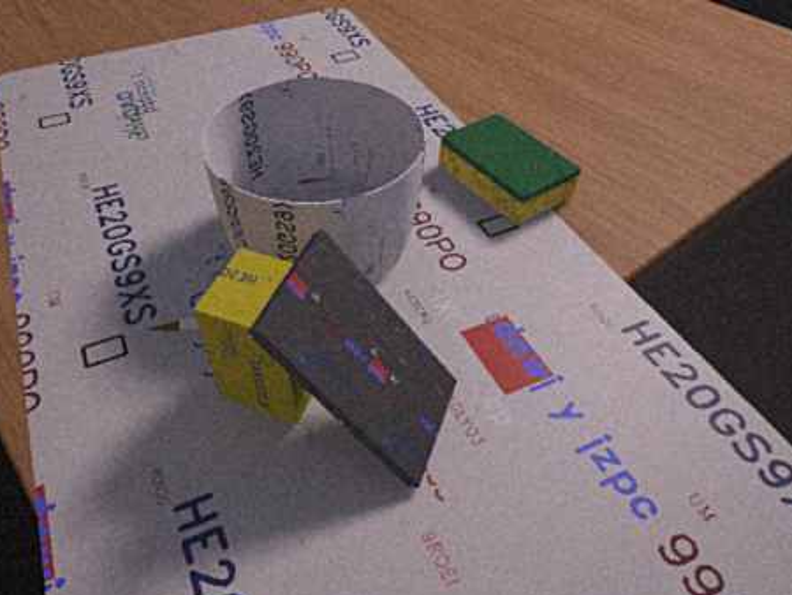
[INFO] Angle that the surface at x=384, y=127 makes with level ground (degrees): 88 deg
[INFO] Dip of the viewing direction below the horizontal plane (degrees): 48 deg
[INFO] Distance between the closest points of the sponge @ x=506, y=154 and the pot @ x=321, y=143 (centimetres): 5.0 cm
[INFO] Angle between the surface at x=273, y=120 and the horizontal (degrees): 88 deg
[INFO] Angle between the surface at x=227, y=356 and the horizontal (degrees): 90 deg
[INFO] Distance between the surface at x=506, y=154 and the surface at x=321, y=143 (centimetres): 12.9 cm
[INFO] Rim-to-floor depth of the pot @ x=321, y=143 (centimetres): 7.4 cm
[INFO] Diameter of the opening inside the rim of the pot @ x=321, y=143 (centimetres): 12.6 cm
